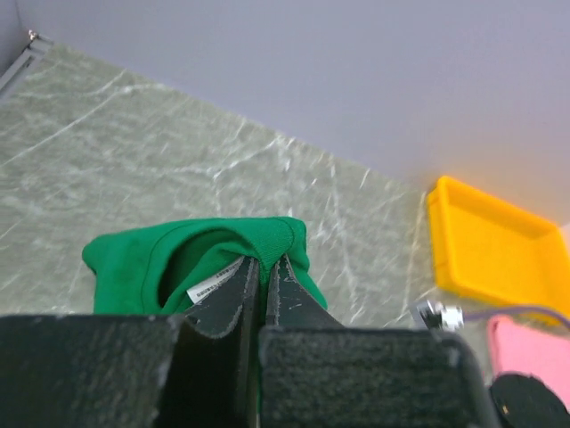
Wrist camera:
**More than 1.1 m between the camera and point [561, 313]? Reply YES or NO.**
NO

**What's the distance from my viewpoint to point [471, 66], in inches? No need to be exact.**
21 in

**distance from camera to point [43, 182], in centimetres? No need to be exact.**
47 cm

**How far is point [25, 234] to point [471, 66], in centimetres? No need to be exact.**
68 cm

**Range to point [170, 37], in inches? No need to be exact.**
22 in

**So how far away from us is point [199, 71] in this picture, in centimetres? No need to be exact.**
61 cm

